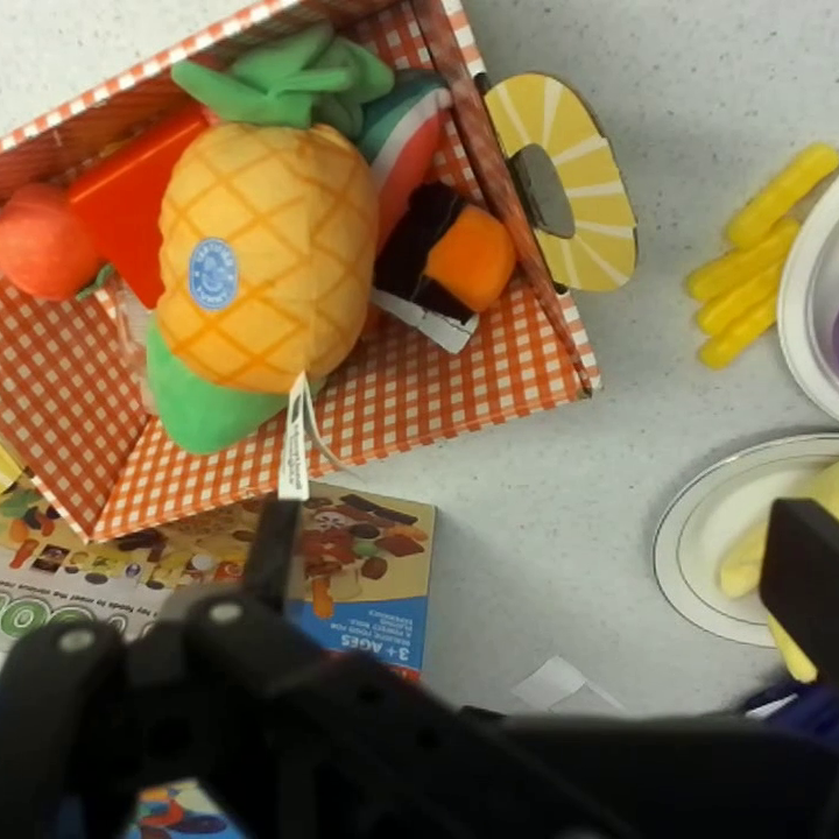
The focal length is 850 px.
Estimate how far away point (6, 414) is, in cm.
40.0
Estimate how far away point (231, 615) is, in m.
0.114
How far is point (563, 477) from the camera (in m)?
0.489
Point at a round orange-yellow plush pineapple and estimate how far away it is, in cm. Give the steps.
Location: (272, 202)
Opposite edges: (259, 390), (273, 127)
Size in pixels = √((273 − 259)² + (390 − 127)²) = 263 px
Real size ≈ 9.1 cm
Depth = focal length × real size ÷ size in pixels = 850 × 9.1 ÷ 263 = 29.4 cm
